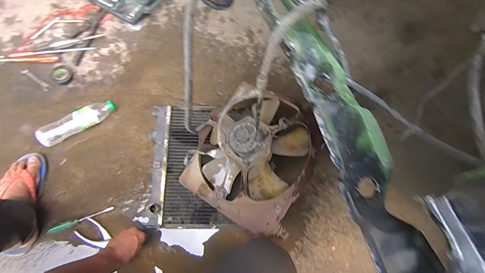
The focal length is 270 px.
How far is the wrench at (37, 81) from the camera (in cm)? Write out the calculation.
Edges: (21, 70), (49, 89)
Real size across the line of sight ≈ 11.0 cm
Size in pixels = √((49 - 21)² + (89 - 70)²) = 34 px
Depth = focal length × real size / size in pixels = 270 × 11.0 / 34 = 87.4 cm
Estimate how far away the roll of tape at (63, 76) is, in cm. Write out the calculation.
Edges: (51, 74), (73, 74)
Real size across the line of sight ≈ 7.1 cm
Size in pixels = 73 - 51 = 22 px
Depth = focal length × real size / size in pixels = 270 × 7.1 / 22 = 87.1 cm
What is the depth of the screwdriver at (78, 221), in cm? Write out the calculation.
Edges: (47, 231), (114, 208)
Real size across the line of sight ≈ 19.8 cm
Size in pixels = √((114 - 47)² + (231 - 208)²) = 71 px
Depth = focal length × real size / size in pixels = 270 × 19.8 / 71 = 75.3 cm
